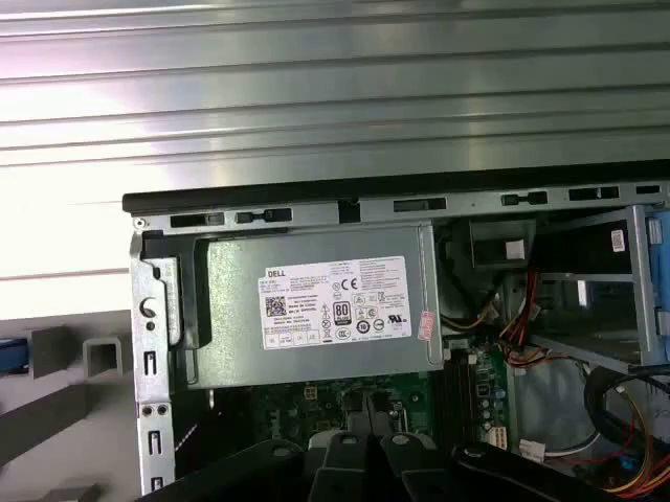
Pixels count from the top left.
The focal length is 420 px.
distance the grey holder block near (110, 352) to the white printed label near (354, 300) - 238 mm
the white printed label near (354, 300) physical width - 41 mm
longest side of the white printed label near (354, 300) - 77 mm
